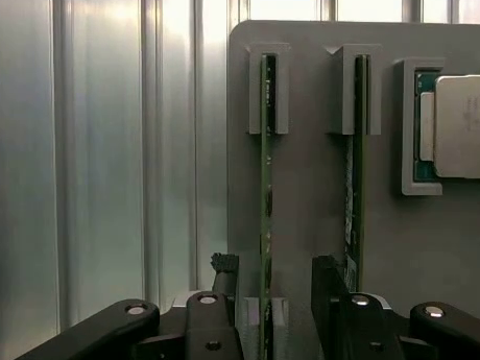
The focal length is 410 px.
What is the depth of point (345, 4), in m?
0.187
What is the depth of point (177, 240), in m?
0.188
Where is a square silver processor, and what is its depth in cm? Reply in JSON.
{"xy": [479, 109], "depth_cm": 17.0}
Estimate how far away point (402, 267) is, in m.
0.185
